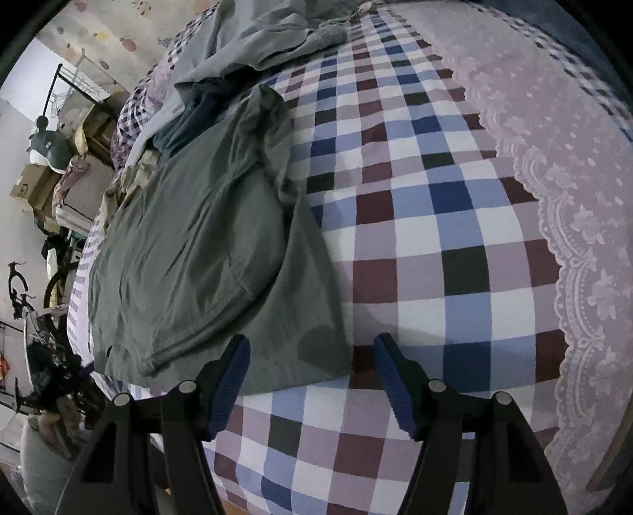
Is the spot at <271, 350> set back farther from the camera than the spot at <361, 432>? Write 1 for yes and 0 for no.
1
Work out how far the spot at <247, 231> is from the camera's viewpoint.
About 166 millimetres.
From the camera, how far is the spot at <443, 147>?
About 146 millimetres.
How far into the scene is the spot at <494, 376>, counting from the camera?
About 80 millimetres.
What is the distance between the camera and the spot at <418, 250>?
About 119 millimetres.
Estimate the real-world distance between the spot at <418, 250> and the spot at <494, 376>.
About 75 millimetres.
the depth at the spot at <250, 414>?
About 138 millimetres.
